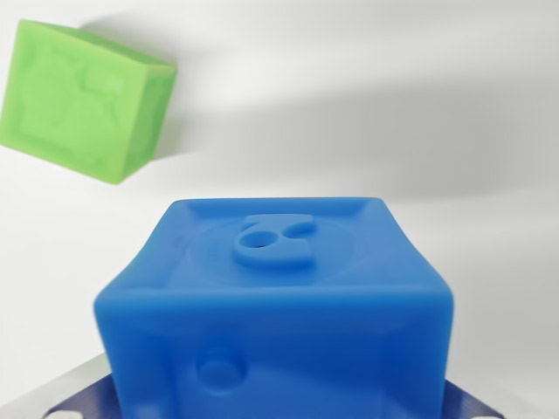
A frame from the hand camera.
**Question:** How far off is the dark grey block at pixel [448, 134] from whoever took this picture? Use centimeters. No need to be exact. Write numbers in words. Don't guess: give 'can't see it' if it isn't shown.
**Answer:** can't see it

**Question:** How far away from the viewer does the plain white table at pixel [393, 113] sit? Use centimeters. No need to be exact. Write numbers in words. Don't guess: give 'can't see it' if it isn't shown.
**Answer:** Twenty-four centimetres

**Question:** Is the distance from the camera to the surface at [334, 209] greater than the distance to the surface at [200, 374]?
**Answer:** Yes

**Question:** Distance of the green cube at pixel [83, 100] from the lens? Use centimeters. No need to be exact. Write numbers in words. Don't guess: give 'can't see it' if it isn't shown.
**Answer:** Nineteen centimetres

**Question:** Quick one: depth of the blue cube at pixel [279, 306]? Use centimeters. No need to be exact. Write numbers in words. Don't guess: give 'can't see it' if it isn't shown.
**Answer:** Seven centimetres

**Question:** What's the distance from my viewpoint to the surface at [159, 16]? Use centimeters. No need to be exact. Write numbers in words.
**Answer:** Twenty-two centimetres

